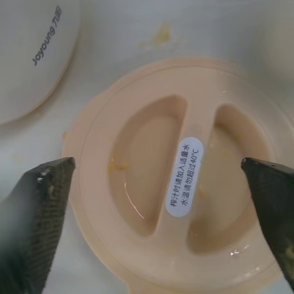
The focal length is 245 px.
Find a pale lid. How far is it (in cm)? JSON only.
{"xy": [191, 177], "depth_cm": 11.8}
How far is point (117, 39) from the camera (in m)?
0.16
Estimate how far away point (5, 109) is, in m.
0.16
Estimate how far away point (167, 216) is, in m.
0.12
